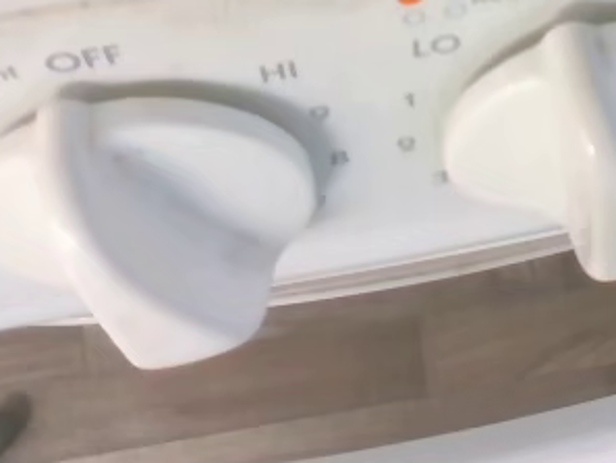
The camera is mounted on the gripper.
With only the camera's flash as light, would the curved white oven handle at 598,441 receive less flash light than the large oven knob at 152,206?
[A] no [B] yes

B

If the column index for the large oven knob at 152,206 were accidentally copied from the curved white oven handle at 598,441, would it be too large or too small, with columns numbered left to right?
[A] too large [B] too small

A

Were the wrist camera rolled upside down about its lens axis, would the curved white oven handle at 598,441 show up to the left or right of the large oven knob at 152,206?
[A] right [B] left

B

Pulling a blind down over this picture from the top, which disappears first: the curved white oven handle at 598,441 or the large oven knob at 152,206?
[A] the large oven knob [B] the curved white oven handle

A

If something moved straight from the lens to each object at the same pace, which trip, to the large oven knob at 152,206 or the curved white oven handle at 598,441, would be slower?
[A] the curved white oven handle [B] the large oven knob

A

